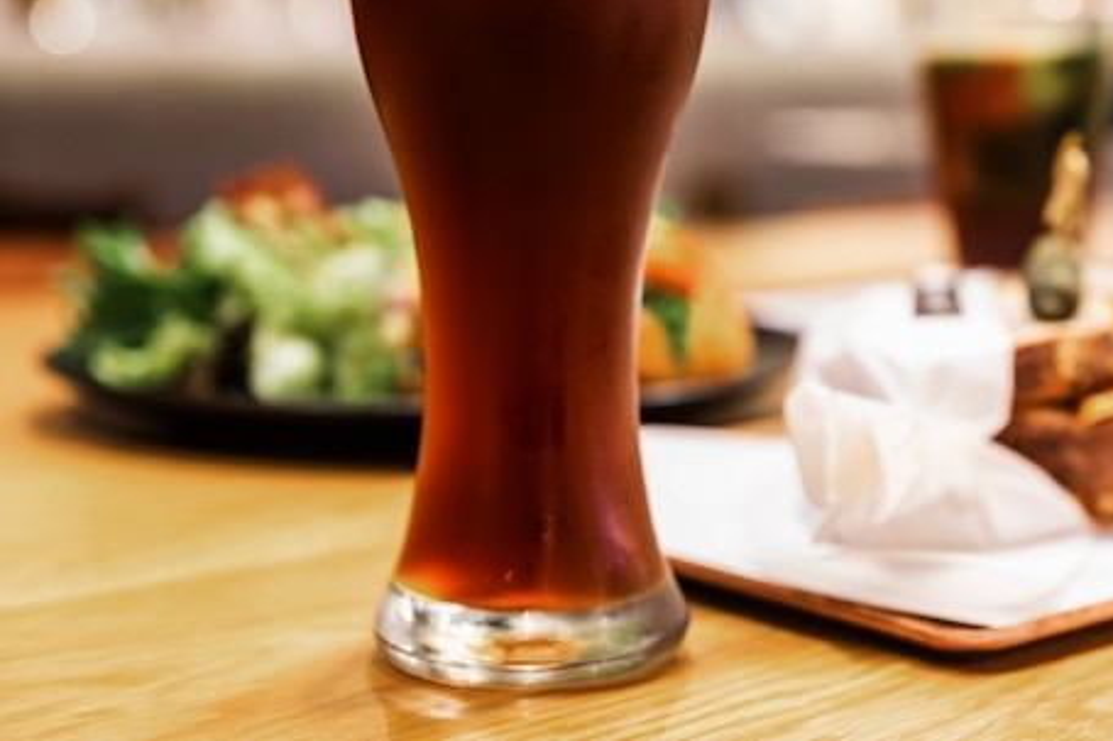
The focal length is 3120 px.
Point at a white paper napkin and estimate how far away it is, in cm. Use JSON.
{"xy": [918, 429], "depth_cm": 80.8}
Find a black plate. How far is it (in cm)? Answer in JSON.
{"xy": [385, 416], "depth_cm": 94.5}
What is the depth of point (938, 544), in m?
0.811
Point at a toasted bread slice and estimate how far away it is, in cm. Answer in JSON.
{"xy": [1097, 446], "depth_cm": 84.8}
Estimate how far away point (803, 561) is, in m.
0.798
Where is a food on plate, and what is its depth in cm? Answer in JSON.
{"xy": [324, 302], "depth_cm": 100.6}
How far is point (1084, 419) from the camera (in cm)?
84.9
